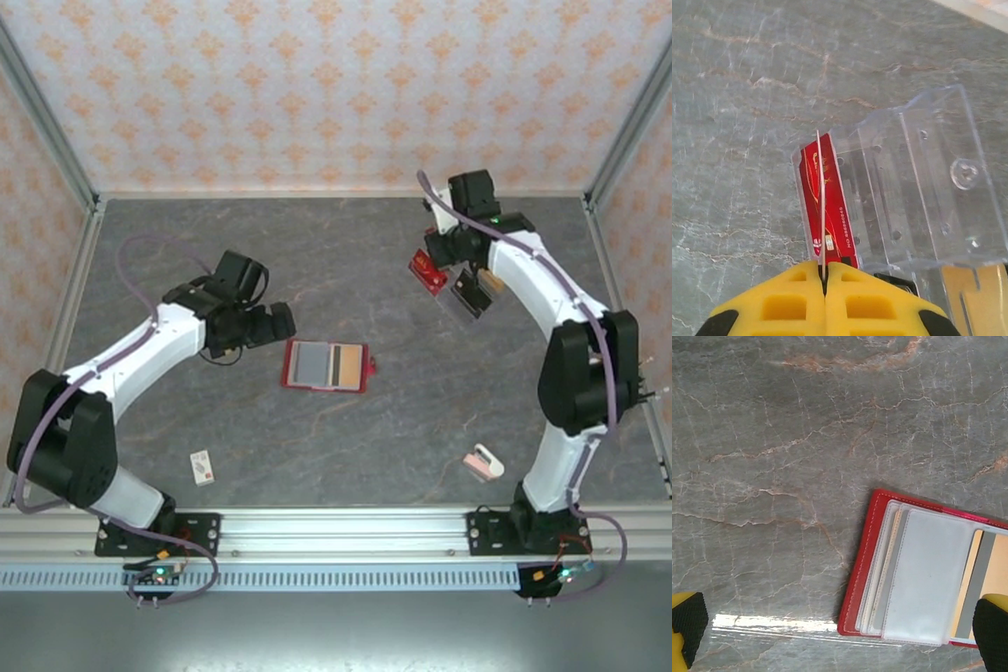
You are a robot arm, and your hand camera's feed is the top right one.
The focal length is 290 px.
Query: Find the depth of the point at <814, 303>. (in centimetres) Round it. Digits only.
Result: 7
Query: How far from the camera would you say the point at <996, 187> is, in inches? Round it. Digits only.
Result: 11
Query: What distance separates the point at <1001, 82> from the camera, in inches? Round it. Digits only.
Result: 12
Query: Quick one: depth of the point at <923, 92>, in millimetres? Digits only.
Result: 276
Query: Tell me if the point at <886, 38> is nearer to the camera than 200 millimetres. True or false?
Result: false
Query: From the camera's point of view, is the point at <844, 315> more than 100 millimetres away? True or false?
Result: false
